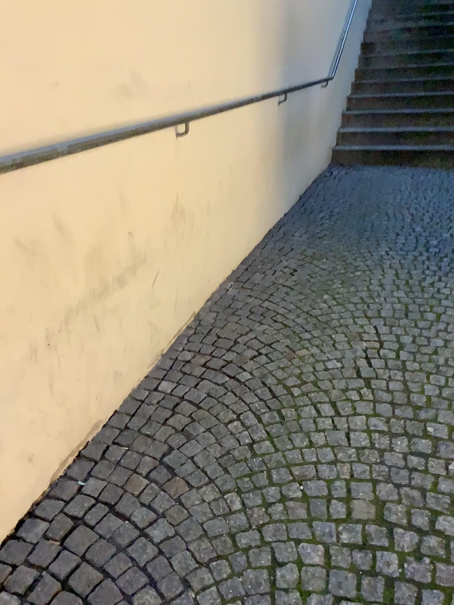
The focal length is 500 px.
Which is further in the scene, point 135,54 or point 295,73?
point 295,73

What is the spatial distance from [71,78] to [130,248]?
57 cm

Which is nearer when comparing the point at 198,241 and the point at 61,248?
the point at 61,248

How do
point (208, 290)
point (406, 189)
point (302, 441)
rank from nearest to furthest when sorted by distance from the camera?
point (302, 441) < point (208, 290) < point (406, 189)

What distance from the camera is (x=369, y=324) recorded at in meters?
2.22

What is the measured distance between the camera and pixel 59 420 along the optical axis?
1.41 metres

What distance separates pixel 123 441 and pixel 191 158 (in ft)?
3.98

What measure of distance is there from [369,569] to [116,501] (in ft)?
2.15

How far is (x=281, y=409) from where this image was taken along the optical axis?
168 cm

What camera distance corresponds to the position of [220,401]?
1.73 meters

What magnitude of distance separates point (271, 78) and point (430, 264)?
1520 mm

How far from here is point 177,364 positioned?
196 centimetres

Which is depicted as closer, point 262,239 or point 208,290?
point 208,290

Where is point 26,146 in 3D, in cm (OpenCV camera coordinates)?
(-48, -36, 120)

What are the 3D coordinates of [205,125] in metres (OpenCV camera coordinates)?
(-0.09, -0.77, 2.27)

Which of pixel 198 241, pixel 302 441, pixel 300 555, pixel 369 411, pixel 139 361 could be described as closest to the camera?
pixel 300 555

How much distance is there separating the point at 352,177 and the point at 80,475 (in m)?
4.10

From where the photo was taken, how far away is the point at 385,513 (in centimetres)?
128

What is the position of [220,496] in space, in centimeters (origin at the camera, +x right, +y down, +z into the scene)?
(-2, 54, 135)

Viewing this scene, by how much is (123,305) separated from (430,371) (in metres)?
1.14

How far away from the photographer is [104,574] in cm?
116

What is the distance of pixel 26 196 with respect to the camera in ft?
3.96

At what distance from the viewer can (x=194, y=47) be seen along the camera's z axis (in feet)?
6.68
